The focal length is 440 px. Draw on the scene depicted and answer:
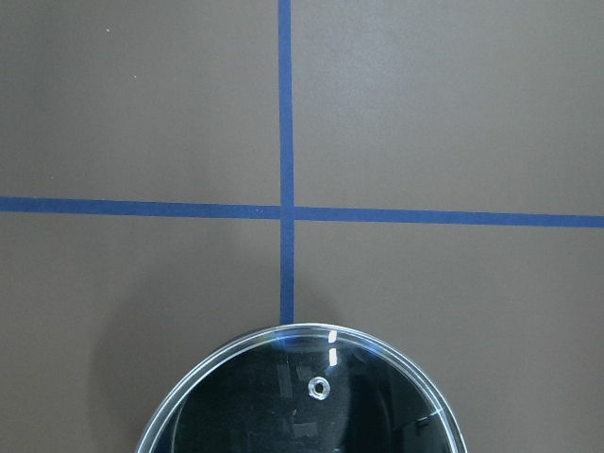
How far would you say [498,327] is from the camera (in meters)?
0.34

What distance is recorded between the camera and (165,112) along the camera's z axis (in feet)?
1.05

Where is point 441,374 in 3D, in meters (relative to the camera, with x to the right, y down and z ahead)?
(0.105, 0.110, 0.330)

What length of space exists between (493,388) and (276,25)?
12.86 inches

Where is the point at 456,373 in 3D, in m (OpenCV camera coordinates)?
(0.117, 0.110, 0.332)

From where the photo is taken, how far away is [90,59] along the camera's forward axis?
1.038ft

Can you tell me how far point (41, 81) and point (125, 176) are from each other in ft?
0.29

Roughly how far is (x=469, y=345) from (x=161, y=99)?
0.30 meters

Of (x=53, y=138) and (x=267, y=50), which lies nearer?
(x=53, y=138)

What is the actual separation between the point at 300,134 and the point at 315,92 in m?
0.04

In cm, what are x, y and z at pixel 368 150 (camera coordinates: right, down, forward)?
(5.2, -6.1, 34.3)

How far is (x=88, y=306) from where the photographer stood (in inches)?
11.64

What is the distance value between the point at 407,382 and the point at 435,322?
102 millimetres

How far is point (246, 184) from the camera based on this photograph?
0.32 meters

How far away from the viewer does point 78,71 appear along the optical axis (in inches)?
12.36

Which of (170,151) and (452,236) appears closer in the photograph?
(170,151)

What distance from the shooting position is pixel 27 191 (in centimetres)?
29.8

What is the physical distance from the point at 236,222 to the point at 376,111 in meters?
0.14

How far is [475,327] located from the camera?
0.34 meters

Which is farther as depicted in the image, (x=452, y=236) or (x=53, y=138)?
(x=452, y=236)

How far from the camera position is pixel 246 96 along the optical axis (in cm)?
33.2
